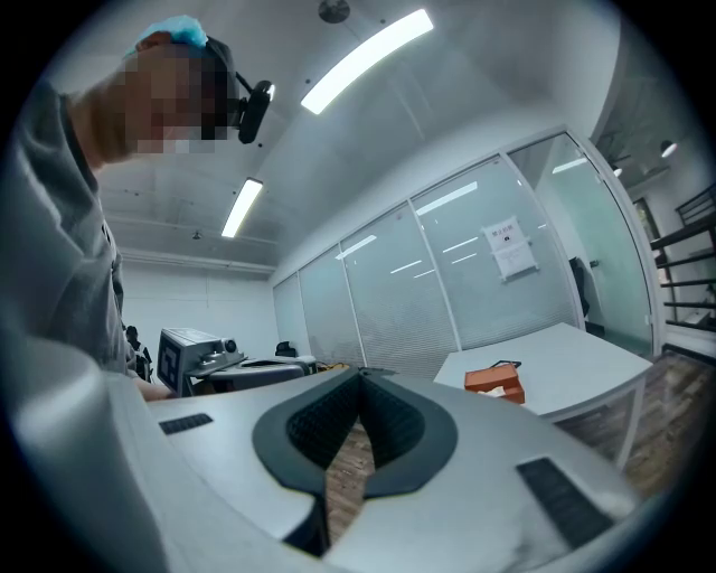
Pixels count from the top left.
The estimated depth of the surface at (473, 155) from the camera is 4.2 feet.
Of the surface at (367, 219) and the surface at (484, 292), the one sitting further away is the surface at (367, 219).
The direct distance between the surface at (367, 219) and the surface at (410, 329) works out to 4.5 feet.
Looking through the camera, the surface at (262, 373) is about 0.5 feet away.
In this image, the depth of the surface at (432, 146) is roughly 5.0 feet.
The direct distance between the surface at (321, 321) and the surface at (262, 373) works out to 7.9 feet.
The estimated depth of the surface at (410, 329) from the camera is 5.4 feet.
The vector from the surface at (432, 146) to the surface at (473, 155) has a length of 1.6 feet.
